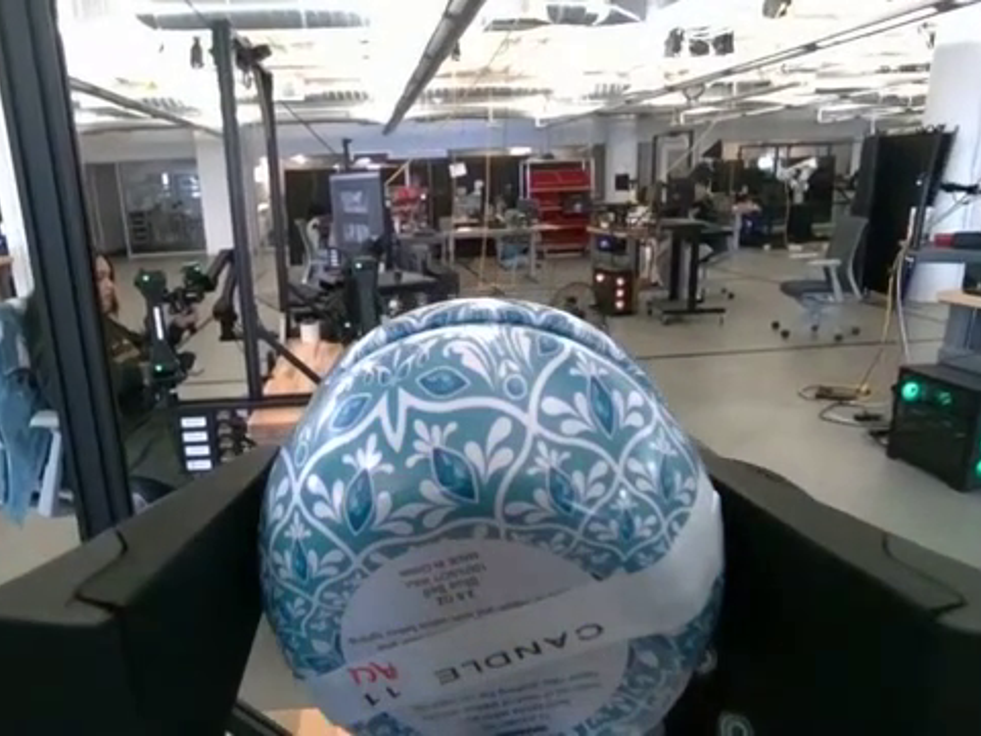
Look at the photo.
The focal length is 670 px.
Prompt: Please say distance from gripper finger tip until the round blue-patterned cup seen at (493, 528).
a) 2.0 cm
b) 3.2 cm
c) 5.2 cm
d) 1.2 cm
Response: b

